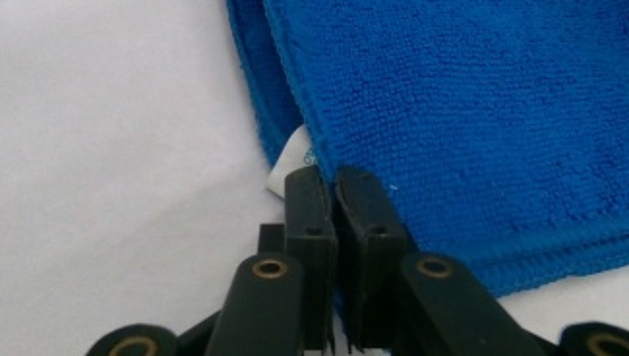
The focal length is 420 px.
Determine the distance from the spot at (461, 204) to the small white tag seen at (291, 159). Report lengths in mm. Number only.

43

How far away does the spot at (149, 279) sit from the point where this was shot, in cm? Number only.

10

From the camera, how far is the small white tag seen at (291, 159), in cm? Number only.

10

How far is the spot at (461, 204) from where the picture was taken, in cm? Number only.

11

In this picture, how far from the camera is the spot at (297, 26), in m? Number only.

0.11

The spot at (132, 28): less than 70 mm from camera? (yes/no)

No

